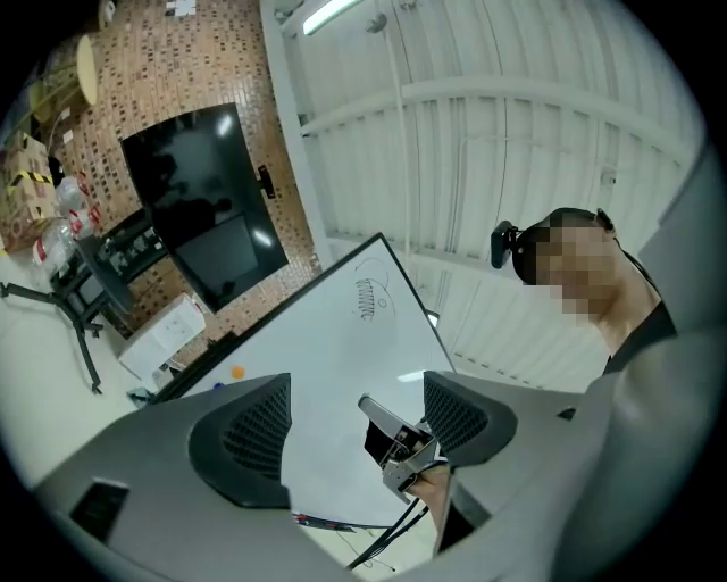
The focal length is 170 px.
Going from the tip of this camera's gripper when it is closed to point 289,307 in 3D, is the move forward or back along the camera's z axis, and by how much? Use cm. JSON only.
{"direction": "forward", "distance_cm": 30.1}

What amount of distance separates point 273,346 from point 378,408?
0.910 feet

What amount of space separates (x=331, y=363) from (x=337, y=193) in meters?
2.31

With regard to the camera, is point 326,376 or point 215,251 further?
point 215,251

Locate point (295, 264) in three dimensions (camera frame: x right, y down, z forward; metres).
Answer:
(-0.906, -0.310, 2.260)

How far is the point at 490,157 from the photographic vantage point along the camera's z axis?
38.60 inches

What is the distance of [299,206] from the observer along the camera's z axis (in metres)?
2.03

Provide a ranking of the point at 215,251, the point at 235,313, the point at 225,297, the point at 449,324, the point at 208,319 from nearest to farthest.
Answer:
the point at 215,251
the point at 225,297
the point at 208,319
the point at 235,313
the point at 449,324

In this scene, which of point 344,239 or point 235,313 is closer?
point 235,313

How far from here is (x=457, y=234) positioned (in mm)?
1554

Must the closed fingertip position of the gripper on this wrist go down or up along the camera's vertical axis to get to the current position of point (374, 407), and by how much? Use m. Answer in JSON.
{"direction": "down", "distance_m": 0.144}

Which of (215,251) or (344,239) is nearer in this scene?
(215,251)

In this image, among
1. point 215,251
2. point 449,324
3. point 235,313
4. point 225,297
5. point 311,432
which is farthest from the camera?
point 449,324

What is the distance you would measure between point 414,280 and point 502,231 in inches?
83.98

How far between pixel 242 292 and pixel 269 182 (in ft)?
2.80

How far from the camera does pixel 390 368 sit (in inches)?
22.62

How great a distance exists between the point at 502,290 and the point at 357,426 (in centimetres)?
189.5

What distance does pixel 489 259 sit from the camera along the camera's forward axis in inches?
58.02

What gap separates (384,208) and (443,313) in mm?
1601

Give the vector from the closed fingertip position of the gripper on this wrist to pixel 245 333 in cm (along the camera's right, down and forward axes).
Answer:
(-27.3, 5.4, 23.1)

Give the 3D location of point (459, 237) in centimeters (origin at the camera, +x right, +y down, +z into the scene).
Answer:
(98.3, -50.2, 155.3)

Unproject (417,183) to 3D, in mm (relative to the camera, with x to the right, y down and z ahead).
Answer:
(548, -1019, 1497)

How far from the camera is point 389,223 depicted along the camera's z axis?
2001 millimetres

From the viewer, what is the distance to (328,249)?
2.67m

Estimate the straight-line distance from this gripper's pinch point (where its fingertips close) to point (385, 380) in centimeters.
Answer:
52.8

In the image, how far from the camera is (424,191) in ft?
4.94

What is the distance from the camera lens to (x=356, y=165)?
176.8cm
